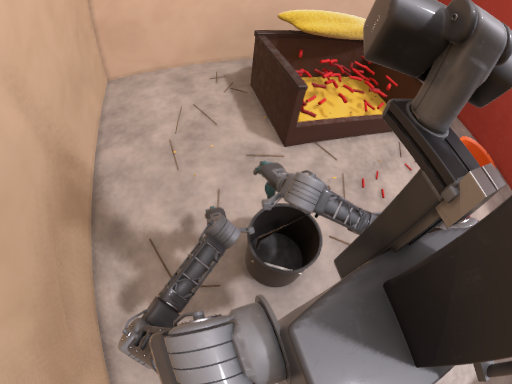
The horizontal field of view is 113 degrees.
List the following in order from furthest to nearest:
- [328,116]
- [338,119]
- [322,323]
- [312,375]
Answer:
[328,116]
[338,119]
[322,323]
[312,375]

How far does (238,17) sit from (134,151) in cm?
155.7

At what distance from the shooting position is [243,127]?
1.859 m

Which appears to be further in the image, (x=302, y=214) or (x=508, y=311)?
(x=302, y=214)

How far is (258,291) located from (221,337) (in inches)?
40.42

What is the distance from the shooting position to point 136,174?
1541 millimetres

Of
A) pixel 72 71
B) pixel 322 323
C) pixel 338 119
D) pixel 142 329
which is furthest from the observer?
pixel 338 119

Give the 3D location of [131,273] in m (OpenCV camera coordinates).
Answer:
(-0.645, 0.422, 1.198)

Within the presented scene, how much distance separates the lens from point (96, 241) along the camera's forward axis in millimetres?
1263

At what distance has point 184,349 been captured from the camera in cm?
24.4

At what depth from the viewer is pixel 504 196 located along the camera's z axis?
1825mm

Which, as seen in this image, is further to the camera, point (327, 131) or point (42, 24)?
point (327, 131)

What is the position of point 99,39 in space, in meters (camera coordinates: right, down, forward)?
(-1.384, -1.349, 1.734)

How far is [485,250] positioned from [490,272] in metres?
0.016

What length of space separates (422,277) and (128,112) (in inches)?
85.49

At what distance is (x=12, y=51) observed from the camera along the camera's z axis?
0.578 metres

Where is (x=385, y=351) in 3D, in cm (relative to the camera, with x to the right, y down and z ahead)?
(12.9, 15.9, 20.3)

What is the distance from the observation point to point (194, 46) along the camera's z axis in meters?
2.166

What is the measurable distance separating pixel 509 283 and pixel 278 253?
4.165ft

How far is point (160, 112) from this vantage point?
1.885m

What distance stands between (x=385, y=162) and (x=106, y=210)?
1969 mm

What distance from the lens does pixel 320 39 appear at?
1910 mm

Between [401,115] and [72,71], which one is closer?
[401,115]
